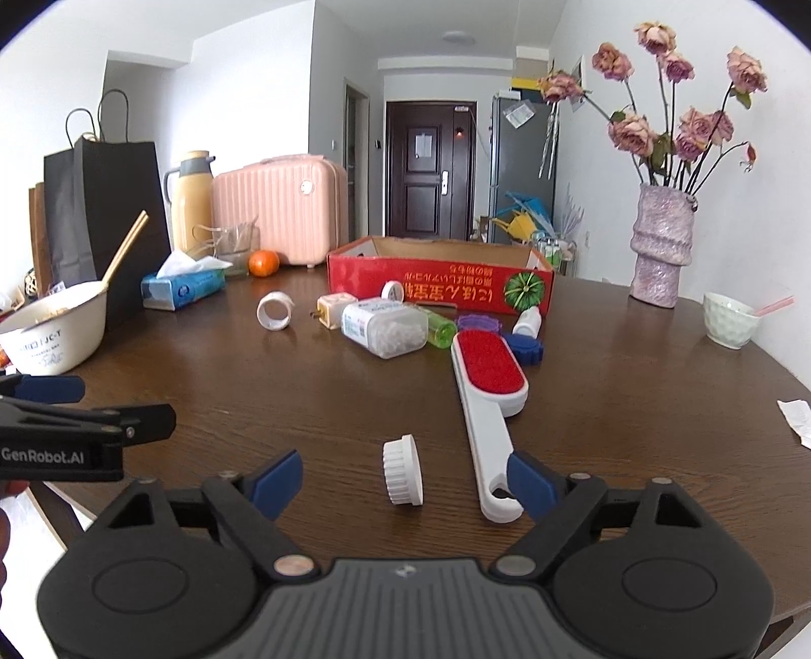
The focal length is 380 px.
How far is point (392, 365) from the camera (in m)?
0.381
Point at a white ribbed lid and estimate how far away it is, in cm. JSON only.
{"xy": [403, 470], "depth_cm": 19.8}
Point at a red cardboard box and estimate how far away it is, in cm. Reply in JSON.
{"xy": [441, 282], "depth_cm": 52.3}
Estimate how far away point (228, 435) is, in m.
0.270
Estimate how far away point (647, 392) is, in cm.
33.6
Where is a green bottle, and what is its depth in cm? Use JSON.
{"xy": [440, 330], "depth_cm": 40.6}
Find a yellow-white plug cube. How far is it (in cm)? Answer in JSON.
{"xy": [335, 309], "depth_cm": 45.6}
